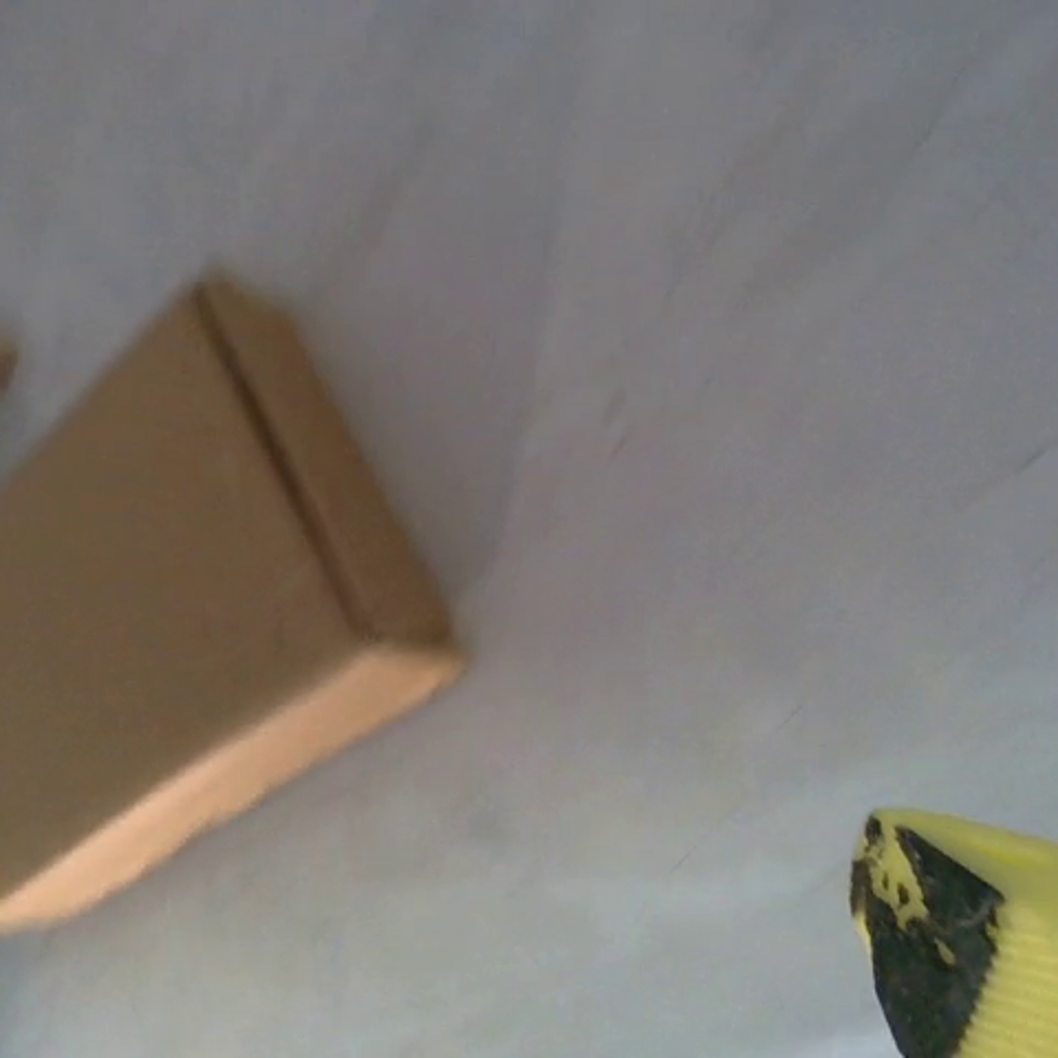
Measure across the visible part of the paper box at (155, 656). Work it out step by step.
Physical size ≈ 17.3 cm
Edges: (30, 453), (248, 806)
Size in pixels = √((248 − 30)² + (806 − 453)²) = 415 px
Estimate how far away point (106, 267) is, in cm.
42.8
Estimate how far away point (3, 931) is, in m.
0.45
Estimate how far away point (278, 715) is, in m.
0.29
